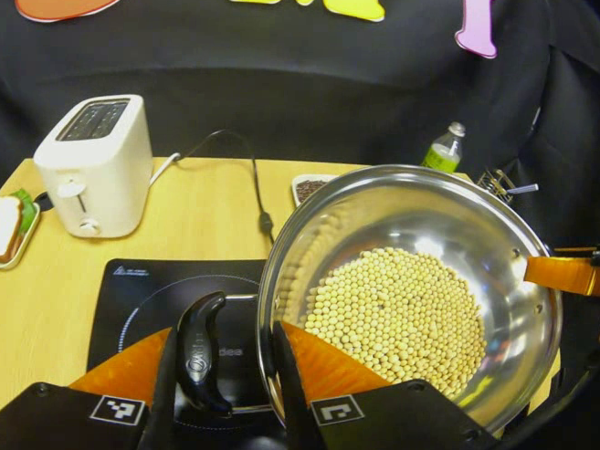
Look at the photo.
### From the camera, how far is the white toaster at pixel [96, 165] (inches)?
10.2

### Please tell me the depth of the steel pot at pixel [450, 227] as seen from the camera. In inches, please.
10.1

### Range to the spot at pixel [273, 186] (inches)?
20.2

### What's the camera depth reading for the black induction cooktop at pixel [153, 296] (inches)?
10.5

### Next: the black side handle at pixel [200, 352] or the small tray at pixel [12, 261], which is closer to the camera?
black side handle

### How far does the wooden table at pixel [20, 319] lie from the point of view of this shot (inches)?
8.7

